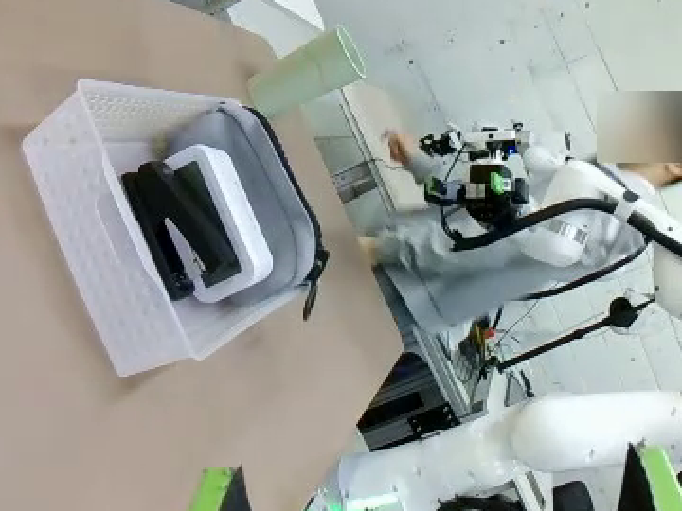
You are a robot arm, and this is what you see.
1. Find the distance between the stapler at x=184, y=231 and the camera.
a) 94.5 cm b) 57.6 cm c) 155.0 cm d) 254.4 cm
b
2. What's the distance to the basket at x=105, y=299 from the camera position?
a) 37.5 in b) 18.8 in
b
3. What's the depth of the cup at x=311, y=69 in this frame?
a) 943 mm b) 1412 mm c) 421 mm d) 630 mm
a
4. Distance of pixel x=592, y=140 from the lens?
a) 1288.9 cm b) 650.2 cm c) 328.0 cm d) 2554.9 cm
c
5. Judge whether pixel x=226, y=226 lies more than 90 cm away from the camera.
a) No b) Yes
a
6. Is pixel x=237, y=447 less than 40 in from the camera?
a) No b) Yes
b
